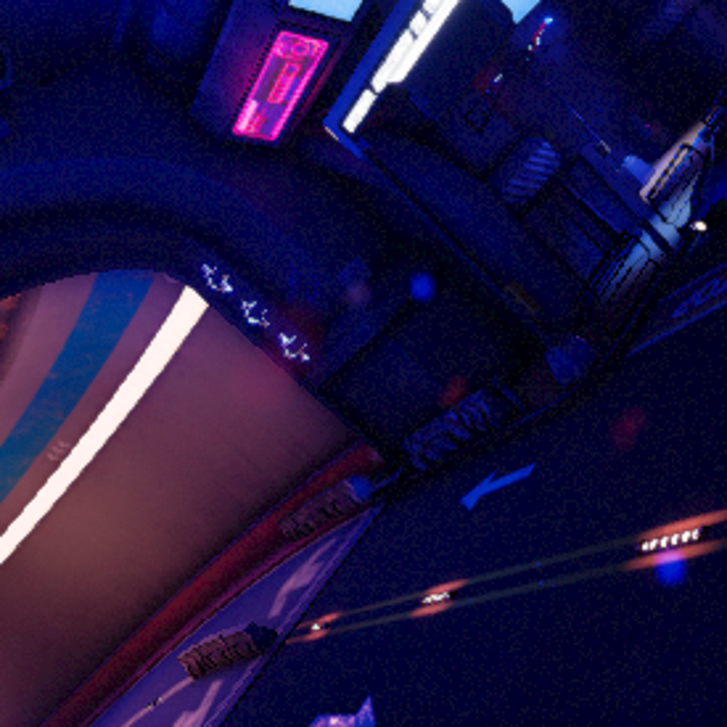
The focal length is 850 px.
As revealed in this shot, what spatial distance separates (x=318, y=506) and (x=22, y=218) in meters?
12.7

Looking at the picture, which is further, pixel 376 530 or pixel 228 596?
pixel 228 596

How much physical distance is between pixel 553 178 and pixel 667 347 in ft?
32.6

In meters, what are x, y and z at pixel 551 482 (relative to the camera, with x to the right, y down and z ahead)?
(3.42, 2.14, 14.69)

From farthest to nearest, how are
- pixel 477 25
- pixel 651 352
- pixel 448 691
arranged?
1. pixel 651 352
2. pixel 477 25
3. pixel 448 691

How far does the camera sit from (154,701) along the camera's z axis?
31143mm

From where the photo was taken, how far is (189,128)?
2223 cm

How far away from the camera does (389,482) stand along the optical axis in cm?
2427

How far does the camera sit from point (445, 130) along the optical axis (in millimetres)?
22859

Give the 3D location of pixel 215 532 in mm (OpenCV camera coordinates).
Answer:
(-5752, 7113, 36659)

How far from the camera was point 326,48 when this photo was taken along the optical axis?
19.2 m

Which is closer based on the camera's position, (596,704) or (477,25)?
(596,704)

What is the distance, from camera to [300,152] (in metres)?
23.1

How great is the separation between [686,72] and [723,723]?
28252mm

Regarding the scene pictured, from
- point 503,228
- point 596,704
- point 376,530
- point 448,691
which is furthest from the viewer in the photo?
point 376,530

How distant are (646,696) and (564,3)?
29.2 m

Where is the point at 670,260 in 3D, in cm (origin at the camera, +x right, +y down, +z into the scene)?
(704, -235, 1844)

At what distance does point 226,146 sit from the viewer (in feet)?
73.5

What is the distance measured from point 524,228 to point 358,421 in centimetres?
834

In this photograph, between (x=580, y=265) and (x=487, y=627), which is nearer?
(x=487, y=627)

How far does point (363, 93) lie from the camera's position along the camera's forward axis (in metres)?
16.2

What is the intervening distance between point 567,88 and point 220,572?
23.8 metres

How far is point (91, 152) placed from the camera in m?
21.0
